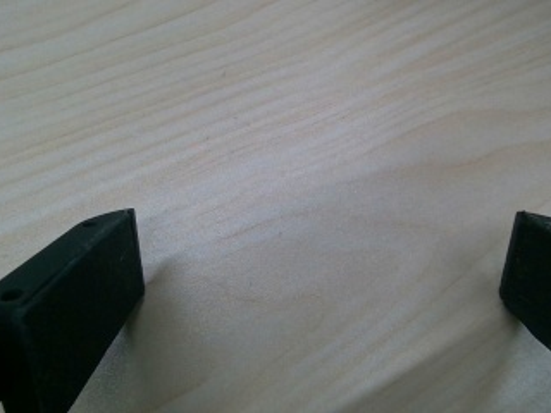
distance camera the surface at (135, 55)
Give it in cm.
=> 13.7
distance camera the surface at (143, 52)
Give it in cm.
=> 13.8
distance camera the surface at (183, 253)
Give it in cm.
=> 10.4
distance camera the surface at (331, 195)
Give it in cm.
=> 10.9
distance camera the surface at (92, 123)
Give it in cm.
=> 12.4
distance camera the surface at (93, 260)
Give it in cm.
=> 6.9
